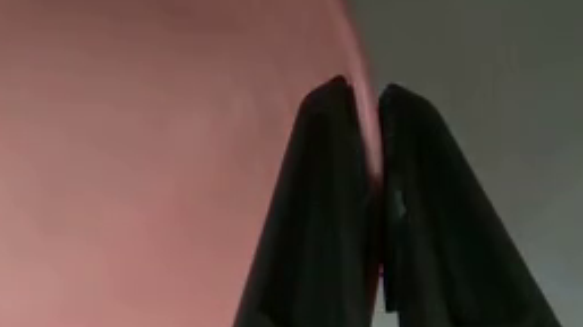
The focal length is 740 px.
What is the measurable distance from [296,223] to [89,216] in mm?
88

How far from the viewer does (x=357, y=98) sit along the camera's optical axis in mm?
114

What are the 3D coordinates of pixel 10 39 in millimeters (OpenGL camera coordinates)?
(-67, 30, -178)

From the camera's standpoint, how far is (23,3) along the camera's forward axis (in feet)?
0.573

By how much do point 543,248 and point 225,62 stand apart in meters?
0.111

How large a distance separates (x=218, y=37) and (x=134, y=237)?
48 mm

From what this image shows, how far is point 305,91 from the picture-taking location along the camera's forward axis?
0.139 metres

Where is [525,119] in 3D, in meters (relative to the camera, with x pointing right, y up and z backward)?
(0.072, 0.013, -0.225)

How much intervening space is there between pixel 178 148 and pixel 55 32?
0.141 ft

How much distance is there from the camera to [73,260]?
0.172 meters

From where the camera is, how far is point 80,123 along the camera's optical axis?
0.171 meters

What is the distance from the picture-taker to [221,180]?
0.153 m

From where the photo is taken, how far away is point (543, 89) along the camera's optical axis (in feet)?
0.752

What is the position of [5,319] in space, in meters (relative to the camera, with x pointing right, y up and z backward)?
(-0.068, -0.037, -0.179)

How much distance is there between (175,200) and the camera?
0.159 meters

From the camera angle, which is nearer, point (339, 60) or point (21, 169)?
point (339, 60)

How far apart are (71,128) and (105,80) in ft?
0.049

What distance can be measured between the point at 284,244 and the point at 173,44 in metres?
0.077

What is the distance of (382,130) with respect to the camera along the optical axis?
0.364ft
